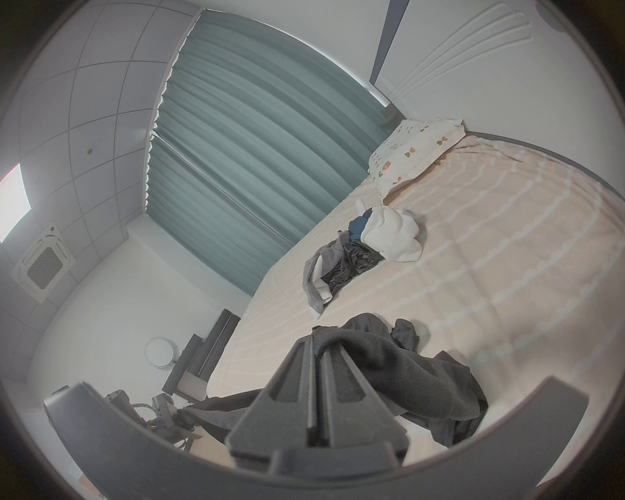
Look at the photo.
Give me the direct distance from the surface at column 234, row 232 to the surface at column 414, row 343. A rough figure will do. 2.4 m
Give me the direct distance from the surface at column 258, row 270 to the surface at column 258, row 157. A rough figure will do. 1.7 m
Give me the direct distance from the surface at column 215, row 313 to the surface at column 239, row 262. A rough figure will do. 1.1 m
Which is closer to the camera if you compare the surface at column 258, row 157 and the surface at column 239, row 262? the surface at column 258, row 157
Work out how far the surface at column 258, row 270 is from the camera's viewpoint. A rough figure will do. 2.6 m
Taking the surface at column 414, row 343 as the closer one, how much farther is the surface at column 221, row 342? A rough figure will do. 2.1 m
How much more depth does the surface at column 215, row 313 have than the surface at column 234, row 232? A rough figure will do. 0.5 m
